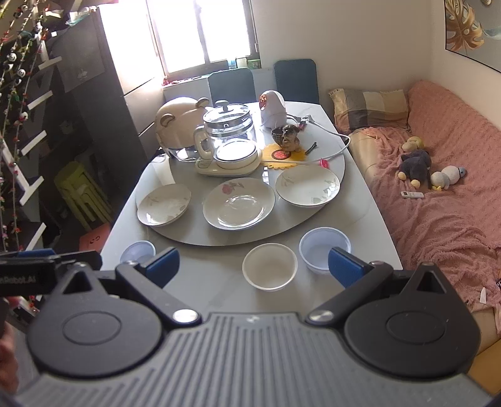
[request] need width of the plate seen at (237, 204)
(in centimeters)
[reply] 20.1 cm
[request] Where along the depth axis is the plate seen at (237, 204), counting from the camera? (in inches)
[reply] 26.1 in
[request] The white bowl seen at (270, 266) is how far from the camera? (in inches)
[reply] 20.5 in
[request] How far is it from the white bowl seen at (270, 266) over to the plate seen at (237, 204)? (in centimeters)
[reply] 21.6 cm
